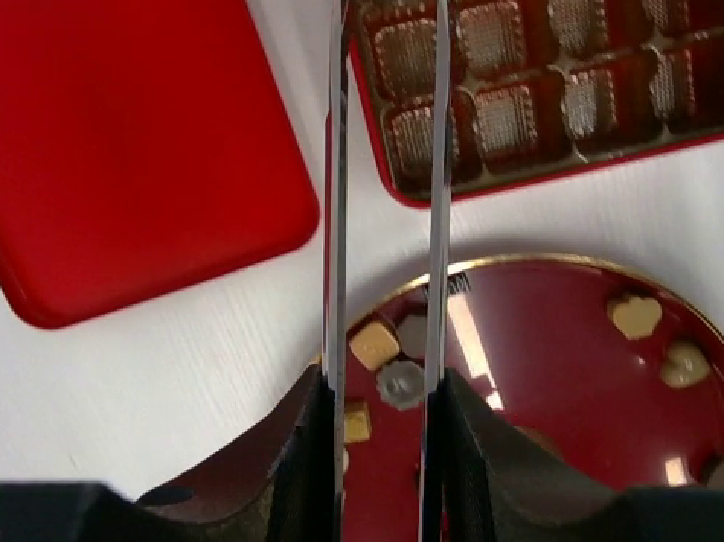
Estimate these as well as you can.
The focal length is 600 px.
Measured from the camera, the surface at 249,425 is 0.374 metres away.
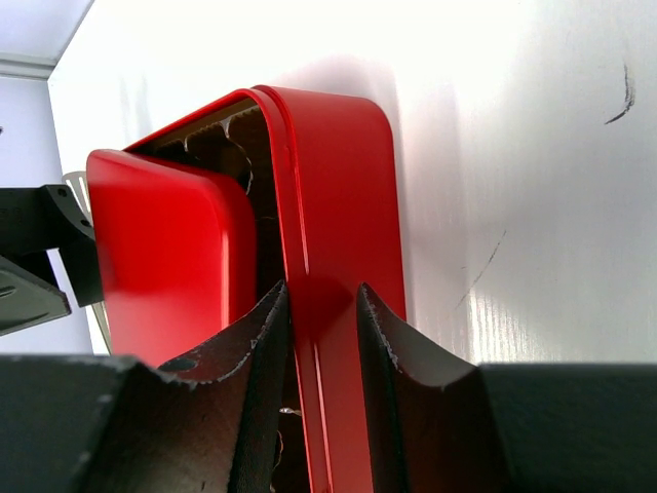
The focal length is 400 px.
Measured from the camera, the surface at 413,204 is 0.165 metres away.
